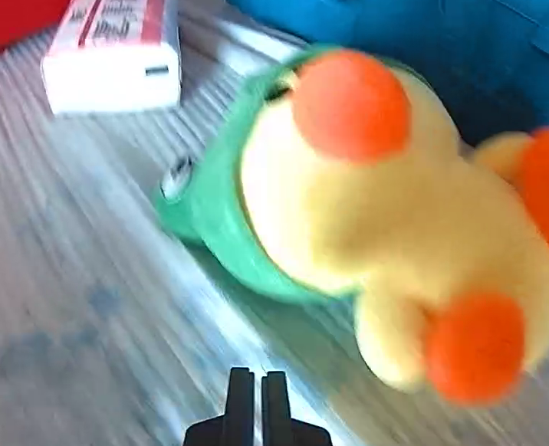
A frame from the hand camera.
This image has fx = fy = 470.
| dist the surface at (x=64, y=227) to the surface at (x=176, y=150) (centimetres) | 8 |
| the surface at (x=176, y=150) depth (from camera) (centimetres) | 27 |
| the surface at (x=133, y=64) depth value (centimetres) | 26 |
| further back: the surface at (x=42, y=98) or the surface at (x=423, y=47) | surface at (x=42, y=98) |
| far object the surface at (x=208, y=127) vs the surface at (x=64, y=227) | surface at (x=208, y=127) |
